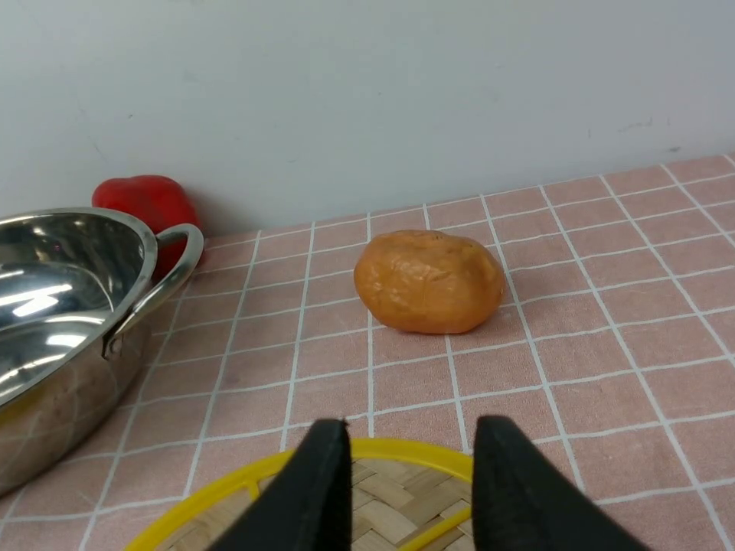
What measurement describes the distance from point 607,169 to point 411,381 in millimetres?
263

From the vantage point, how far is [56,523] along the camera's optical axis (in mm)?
325

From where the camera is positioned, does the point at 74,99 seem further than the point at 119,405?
Yes

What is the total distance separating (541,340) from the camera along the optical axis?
362mm

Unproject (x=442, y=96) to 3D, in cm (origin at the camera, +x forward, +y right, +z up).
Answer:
(49.2, 5.3, 12.7)

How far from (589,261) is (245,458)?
22.7 centimetres

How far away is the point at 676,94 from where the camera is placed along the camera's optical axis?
1.594 ft

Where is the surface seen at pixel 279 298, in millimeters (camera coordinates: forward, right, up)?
(452, -58, -15)

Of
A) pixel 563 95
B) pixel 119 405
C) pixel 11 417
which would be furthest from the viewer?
pixel 563 95

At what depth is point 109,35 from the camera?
18.75 inches

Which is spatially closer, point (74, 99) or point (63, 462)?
point (63, 462)

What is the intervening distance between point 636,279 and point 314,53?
0.26 m

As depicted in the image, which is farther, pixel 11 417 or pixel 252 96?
pixel 252 96

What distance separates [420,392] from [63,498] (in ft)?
0.59

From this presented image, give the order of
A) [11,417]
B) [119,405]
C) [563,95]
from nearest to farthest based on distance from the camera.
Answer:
[11,417], [119,405], [563,95]

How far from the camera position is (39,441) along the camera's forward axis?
1.083 ft

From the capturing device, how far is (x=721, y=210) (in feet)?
1.40

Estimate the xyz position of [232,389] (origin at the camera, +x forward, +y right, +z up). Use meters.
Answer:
(0.382, -0.074, -0.063)

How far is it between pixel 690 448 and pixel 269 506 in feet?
0.84

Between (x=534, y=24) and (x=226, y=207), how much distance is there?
10.38 inches

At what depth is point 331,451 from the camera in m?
0.10

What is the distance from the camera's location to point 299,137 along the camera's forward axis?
0.51 m

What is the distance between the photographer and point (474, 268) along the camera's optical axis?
1.172 ft
